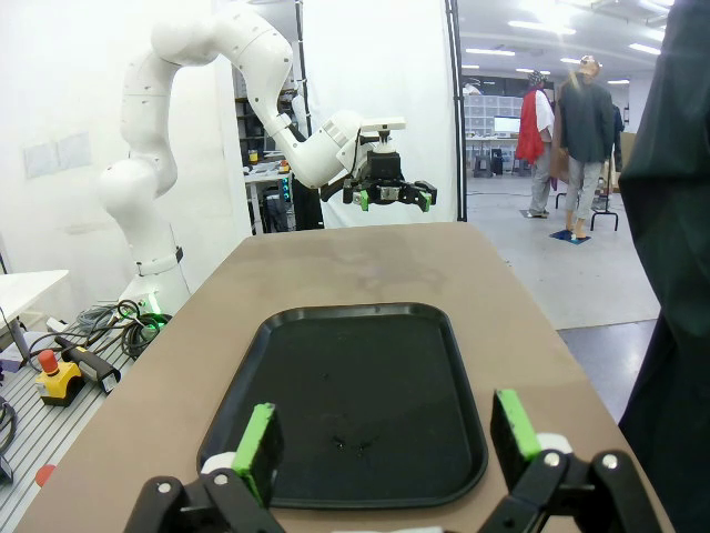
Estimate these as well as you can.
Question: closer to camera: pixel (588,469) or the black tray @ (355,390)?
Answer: pixel (588,469)

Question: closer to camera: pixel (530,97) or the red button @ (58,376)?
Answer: red button @ (58,376)

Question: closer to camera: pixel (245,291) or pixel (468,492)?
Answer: pixel (468,492)

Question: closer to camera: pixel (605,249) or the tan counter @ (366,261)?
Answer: tan counter @ (366,261)

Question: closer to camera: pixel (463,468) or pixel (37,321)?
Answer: pixel (463,468)

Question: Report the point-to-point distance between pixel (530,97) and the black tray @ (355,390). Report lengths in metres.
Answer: 4.484

